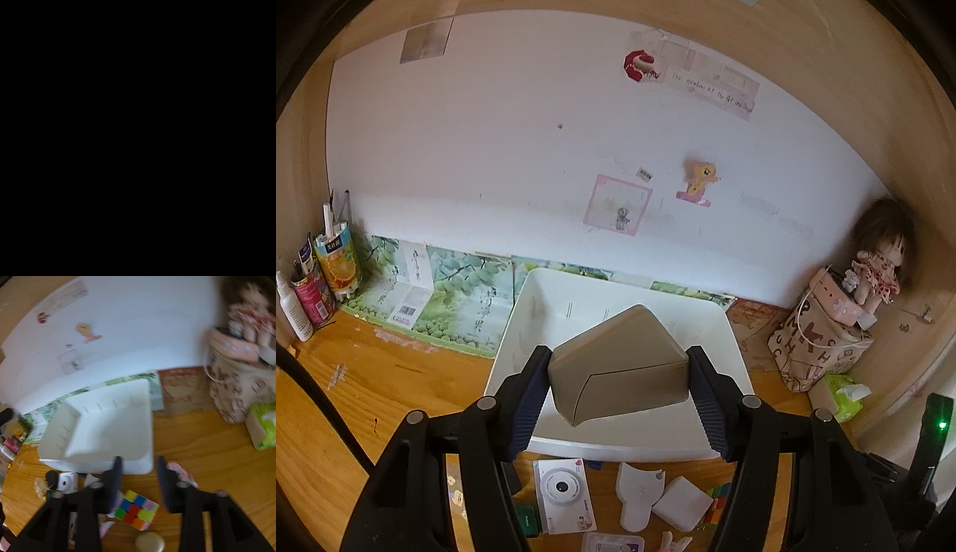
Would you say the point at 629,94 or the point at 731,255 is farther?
the point at 731,255

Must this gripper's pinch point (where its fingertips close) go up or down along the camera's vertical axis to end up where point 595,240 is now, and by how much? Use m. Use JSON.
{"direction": "up", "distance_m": 0.094}

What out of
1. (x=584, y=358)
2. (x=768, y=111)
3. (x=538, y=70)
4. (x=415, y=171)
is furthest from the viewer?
(x=415, y=171)

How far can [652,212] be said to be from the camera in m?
0.331

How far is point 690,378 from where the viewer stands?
9.9 cm

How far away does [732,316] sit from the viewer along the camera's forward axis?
45.7cm

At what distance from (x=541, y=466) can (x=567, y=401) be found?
0.660 feet

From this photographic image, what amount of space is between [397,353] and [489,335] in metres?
0.155

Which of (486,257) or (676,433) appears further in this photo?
(486,257)

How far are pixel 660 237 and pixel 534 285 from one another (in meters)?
0.193

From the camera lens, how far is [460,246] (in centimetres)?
33.9

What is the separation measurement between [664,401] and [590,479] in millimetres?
228

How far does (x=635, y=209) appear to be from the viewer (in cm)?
32.7

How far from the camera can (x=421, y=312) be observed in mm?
342

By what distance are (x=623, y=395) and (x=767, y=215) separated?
1.168 ft

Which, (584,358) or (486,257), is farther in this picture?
(486,257)

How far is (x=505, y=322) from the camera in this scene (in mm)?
383

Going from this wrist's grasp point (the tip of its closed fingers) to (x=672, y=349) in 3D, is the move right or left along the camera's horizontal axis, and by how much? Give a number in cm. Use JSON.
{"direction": "right", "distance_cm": 2.3}

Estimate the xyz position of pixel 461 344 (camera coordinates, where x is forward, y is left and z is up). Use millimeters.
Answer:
(328, 227, -88)

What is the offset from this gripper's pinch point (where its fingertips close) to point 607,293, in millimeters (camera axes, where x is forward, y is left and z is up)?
(265, 14, 22)

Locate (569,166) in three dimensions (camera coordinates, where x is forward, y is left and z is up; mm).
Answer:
(287, 57, 141)

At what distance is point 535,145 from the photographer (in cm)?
26.8

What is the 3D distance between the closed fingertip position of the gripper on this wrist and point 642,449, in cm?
14.1

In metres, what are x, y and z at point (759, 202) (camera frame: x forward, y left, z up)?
(0.322, -0.204, 0.117)

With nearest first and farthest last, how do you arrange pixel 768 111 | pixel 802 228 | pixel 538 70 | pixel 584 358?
1. pixel 584 358
2. pixel 538 70
3. pixel 768 111
4. pixel 802 228

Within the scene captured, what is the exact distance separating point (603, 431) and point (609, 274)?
0.719 feet

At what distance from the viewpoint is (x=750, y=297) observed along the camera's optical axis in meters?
0.432
